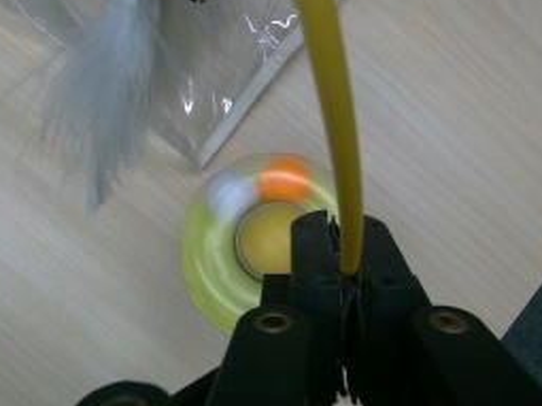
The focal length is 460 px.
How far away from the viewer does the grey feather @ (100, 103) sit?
About 0.313 m.
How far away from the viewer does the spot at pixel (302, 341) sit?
About 0.067 m.
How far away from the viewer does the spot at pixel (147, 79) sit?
About 0.316 m.
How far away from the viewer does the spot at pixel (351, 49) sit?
About 0.332 m.
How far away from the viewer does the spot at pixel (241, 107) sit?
About 0.316 m.
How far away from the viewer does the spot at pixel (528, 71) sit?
About 0.344 m.
